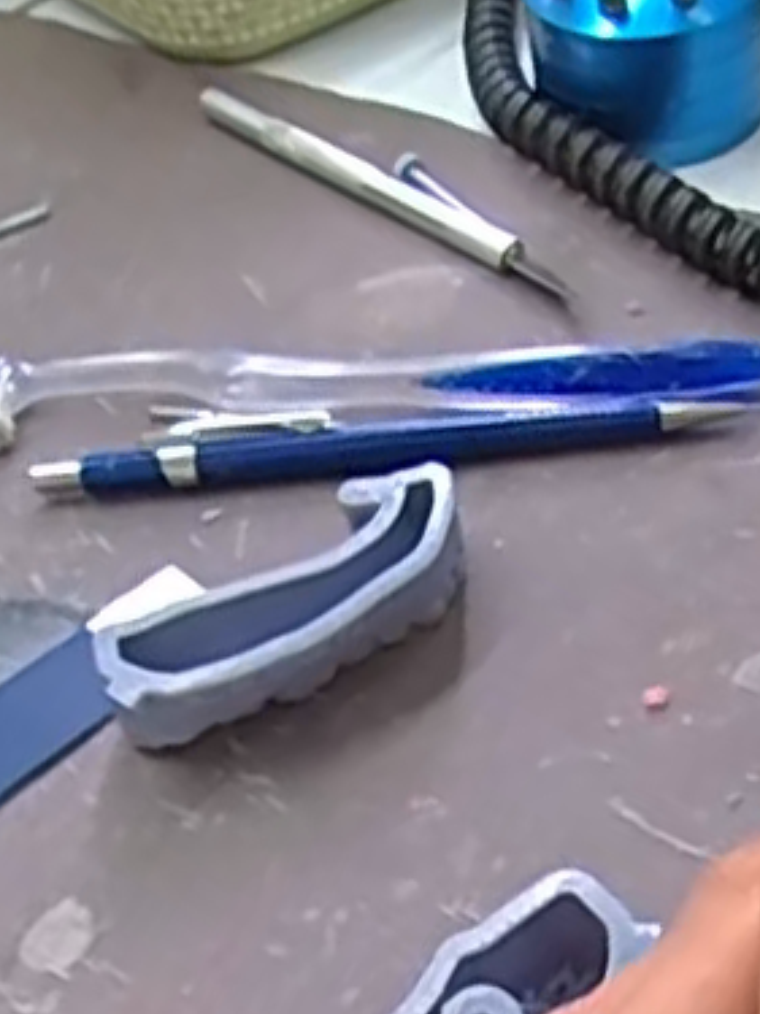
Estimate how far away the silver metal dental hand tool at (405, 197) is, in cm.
37.1
